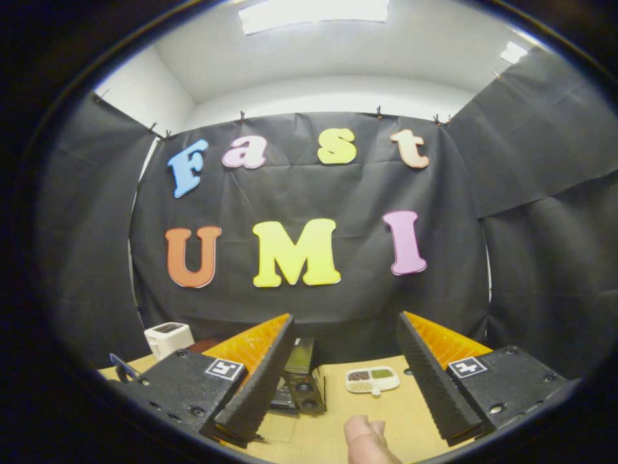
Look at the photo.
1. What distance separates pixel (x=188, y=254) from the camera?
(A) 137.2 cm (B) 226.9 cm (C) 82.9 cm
C
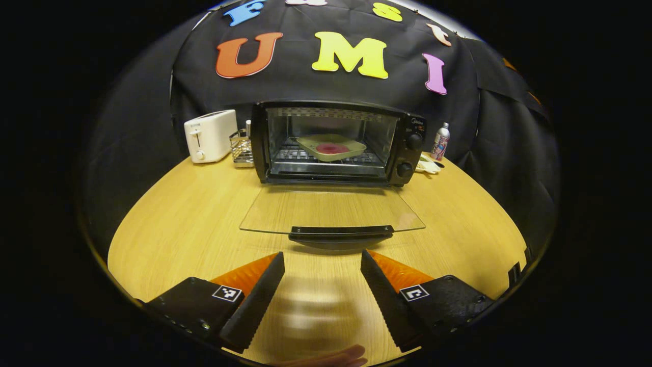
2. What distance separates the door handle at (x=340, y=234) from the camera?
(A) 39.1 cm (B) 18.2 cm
B
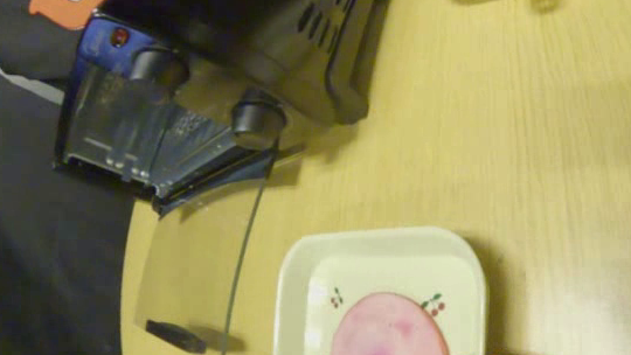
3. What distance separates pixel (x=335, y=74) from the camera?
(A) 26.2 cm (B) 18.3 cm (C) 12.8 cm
A
